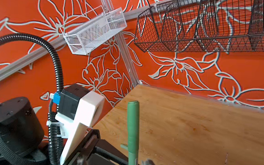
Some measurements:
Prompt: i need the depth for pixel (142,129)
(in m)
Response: Around 0.667 meters

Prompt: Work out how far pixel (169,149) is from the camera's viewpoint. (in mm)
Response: Around 551 millimeters

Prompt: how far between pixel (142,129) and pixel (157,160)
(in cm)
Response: Around 15.5 centimeters

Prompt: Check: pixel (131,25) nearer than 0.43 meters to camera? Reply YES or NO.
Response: NO

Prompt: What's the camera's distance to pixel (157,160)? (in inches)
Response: Around 20.9 inches

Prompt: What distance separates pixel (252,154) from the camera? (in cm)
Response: Around 46.6 centimeters

